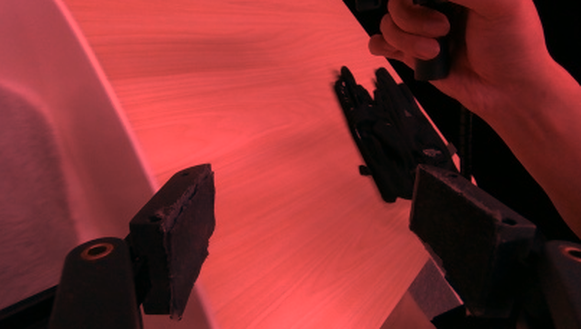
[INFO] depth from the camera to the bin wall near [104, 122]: 16.7 cm
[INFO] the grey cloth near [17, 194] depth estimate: 19.4 cm
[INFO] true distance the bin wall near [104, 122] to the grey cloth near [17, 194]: 8.7 cm
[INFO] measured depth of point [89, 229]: 20.4 cm
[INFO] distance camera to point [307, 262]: 29.2 cm
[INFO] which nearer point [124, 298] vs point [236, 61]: point [124, 298]
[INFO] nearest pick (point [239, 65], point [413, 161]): point [239, 65]
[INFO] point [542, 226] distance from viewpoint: 51.0 cm
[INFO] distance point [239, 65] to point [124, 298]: 35.1 cm
